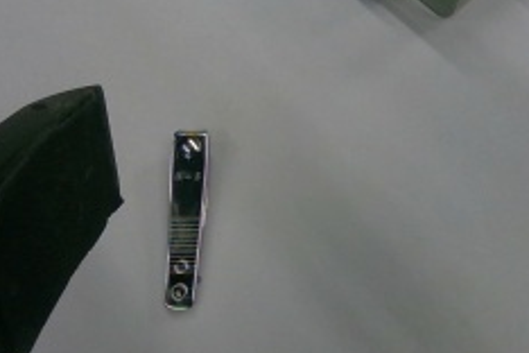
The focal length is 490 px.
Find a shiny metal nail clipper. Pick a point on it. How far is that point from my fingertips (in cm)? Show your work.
Where the fingertips would meet: at (359, 139), depth ≈ 11.2 cm
Shiny metal nail clipper: at (188, 159), depth ≈ 16.9 cm
Ahead = object depth - fingertip depth = 16.9 - 11.2 = 5.7 cm
Right of the fingertips ≈ -5.4 cm
Down from the fingertips ≈ 1.0 cm
Straight-line distance = √(ahead² + right² + down²) = √(5.7² + (-5.4)² + 1.0²) = 7.9 cm
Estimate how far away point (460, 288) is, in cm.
16.1
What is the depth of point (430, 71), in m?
0.195
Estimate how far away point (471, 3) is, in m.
0.212
